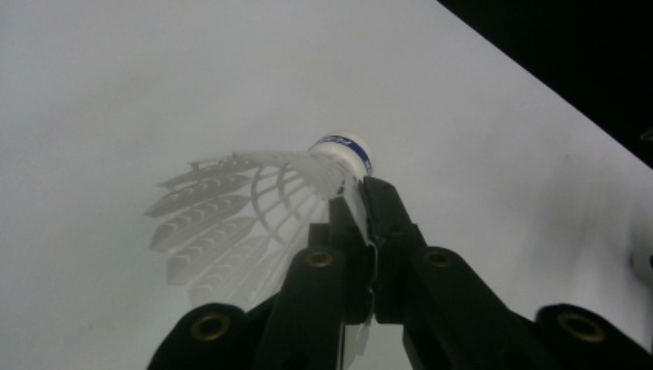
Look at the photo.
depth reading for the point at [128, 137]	19 cm
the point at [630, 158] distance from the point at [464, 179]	23 cm
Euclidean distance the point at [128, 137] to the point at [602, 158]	41 cm
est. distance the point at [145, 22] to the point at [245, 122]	11 cm
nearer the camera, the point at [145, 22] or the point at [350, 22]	The point at [145, 22]
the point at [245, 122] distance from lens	22 cm
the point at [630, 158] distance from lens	34 cm
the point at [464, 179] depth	26 cm
